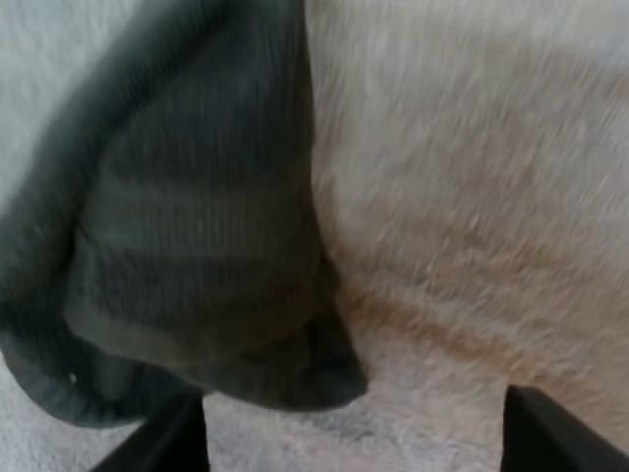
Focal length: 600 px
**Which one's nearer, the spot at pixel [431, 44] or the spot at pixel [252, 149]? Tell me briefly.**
The spot at pixel [252, 149] is nearer the lens.

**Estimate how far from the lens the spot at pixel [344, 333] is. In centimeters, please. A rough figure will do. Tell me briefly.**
About 25 cm.

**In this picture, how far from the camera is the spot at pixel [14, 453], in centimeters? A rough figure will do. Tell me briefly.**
29 cm.

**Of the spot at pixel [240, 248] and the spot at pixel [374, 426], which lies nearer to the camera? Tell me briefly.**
The spot at pixel [240, 248], I think.

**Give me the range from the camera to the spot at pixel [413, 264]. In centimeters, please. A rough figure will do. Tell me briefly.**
Estimated at 28 cm.

